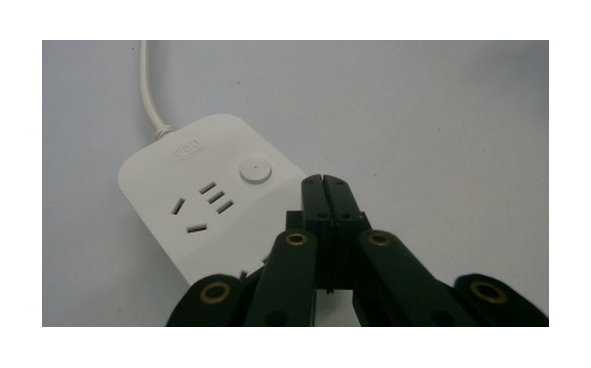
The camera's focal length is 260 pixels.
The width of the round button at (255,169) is 14 mm.
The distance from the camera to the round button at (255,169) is 120 mm.
